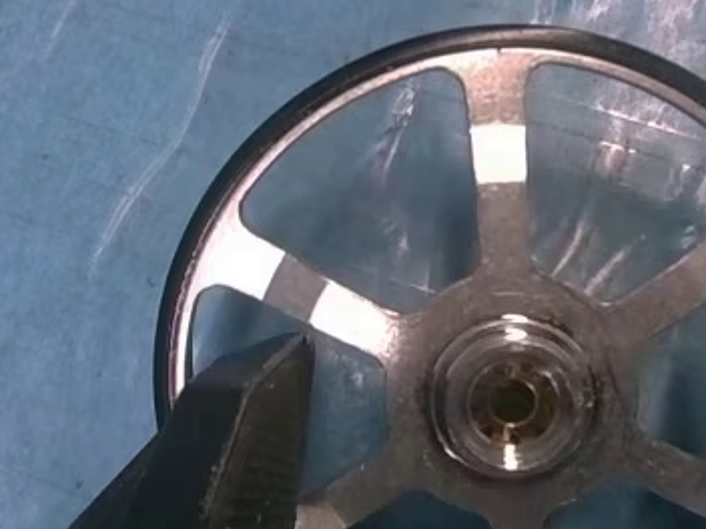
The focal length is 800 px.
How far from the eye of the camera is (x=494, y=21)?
12.9 cm

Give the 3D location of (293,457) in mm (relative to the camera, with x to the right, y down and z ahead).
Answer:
(-7, 22, 91)

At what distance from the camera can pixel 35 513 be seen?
127 millimetres

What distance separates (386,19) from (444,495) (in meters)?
0.079

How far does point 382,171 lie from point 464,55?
33 mm

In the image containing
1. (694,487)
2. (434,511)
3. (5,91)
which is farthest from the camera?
(5,91)

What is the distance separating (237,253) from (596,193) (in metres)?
0.056

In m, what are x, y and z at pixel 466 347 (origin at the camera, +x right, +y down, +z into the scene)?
(0.014, 0.010, 0.096)

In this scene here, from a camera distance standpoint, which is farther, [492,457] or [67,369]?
[67,369]

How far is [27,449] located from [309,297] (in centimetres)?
5.9

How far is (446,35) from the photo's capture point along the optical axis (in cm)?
9.9

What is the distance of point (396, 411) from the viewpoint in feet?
0.315

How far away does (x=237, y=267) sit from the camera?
103 mm

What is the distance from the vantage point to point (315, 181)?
0.129 metres

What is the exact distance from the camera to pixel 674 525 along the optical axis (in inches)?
4.16

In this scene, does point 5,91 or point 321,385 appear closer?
point 321,385

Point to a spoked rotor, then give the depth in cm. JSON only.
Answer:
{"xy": [508, 383], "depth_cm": 9.5}

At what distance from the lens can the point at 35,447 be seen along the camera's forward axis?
0.423ft
